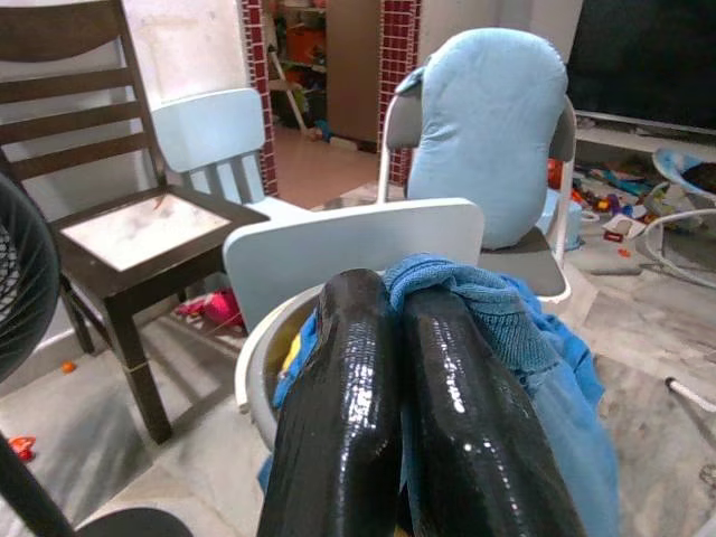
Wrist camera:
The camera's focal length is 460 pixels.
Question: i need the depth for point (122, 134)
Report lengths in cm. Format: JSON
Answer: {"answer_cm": 117.9}

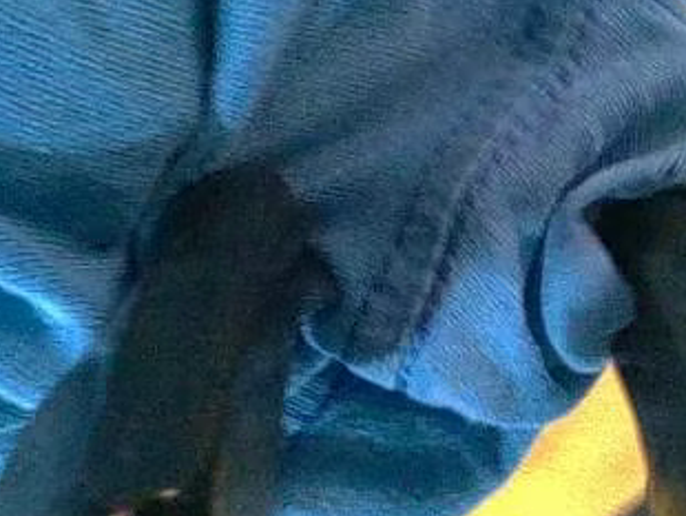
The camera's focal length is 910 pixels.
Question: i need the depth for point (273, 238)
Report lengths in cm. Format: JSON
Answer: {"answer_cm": 8.5}

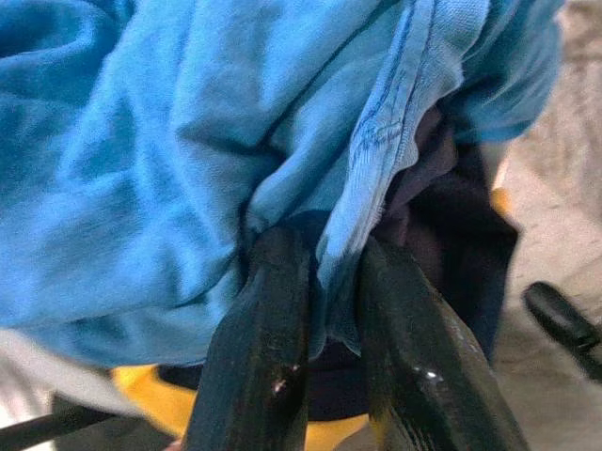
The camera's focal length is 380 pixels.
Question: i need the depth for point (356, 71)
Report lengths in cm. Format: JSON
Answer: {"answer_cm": 8.6}

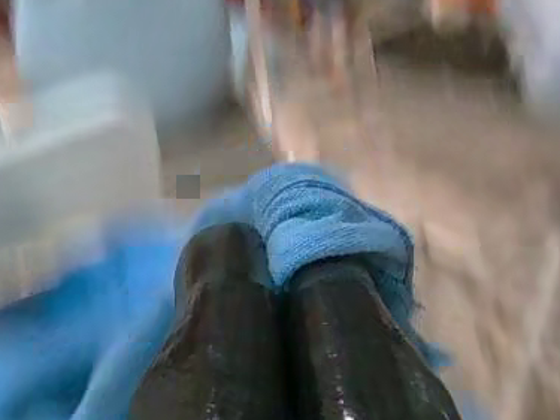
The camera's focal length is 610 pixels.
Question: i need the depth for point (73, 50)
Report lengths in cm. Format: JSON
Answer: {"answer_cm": 81.3}

